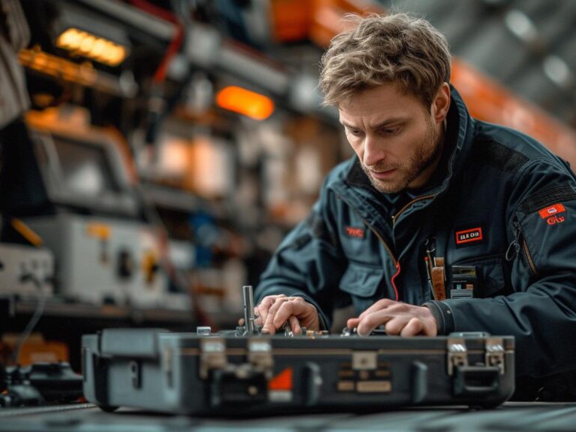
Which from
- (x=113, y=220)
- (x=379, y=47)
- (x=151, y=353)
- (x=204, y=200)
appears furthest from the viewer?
(x=204, y=200)

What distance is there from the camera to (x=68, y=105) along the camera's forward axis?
5.20m

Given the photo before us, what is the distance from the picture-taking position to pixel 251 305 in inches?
70.1

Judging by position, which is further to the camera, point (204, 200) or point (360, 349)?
point (204, 200)

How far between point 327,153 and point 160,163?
5.89 ft

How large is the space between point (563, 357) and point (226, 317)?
336 cm

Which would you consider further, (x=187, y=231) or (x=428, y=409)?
(x=187, y=231)

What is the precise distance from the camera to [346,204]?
2430mm

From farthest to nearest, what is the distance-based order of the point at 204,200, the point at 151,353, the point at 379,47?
the point at 204,200 > the point at 379,47 > the point at 151,353

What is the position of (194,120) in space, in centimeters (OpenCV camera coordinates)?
(-73, -75, 651)

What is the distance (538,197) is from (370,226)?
1.56ft

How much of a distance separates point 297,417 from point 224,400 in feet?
0.51

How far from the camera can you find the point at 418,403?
1.57 meters

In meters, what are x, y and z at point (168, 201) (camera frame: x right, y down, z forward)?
(-0.83, -0.10, 5.76)

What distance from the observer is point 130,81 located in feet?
15.7

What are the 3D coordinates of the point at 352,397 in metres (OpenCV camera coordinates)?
(0.12, 0.33, 1.50)

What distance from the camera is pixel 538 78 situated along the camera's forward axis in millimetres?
18056

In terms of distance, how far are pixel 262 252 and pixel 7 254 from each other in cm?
324

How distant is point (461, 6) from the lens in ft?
43.1

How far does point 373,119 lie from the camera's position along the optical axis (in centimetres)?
203

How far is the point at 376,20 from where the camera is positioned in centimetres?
217

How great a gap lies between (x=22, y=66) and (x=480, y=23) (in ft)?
39.1

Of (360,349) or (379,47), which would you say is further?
(379,47)
